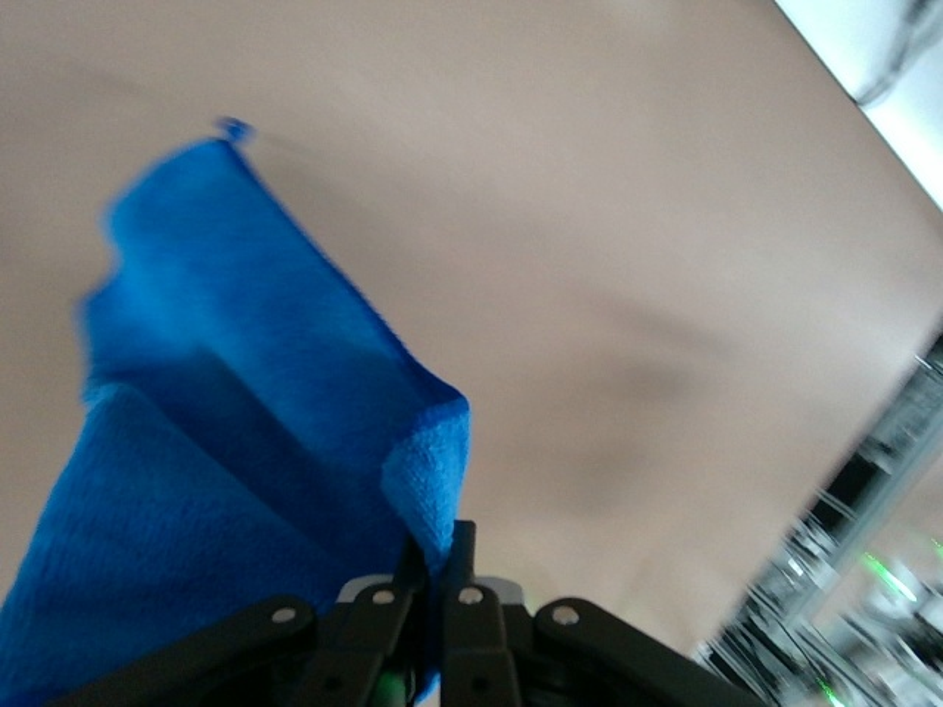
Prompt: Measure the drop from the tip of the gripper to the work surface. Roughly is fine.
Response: 359 millimetres.

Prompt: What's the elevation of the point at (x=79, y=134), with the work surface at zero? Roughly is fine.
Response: 0 millimetres.

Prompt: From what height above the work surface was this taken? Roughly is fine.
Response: 457 millimetres.

